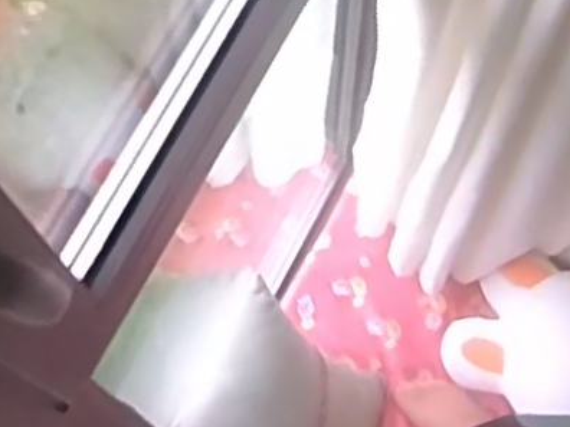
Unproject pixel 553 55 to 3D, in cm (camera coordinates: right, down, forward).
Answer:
(25.5, -15.0, 94.5)

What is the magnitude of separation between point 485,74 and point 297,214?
2.298 ft

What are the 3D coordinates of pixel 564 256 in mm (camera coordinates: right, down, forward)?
(436, 68, 1544)

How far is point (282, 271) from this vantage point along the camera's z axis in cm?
160.7

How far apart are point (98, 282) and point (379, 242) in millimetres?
972

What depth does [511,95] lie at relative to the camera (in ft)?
3.335

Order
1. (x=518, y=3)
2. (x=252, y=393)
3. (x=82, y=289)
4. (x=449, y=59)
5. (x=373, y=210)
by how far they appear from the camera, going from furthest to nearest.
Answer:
(x=373, y=210) → (x=252, y=393) → (x=449, y=59) → (x=518, y=3) → (x=82, y=289)

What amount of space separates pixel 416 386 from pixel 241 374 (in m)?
0.374

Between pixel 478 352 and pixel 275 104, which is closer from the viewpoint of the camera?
pixel 478 352

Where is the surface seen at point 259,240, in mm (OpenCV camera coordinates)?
(-42, 46, 1635)

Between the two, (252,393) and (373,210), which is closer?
(252,393)

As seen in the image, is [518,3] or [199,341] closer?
[518,3]

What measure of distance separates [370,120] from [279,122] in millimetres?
364

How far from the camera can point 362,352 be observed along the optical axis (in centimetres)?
157.3

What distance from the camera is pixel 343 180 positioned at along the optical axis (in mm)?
1657

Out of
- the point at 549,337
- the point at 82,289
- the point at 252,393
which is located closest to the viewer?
the point at 82,289

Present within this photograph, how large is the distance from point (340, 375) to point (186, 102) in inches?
34.30

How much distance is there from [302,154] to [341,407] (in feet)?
1.511

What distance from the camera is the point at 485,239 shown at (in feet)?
4.722

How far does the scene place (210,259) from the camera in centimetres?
160.5

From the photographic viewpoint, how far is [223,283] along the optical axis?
52.84 inches

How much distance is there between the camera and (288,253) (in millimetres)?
1620

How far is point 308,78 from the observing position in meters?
1.689
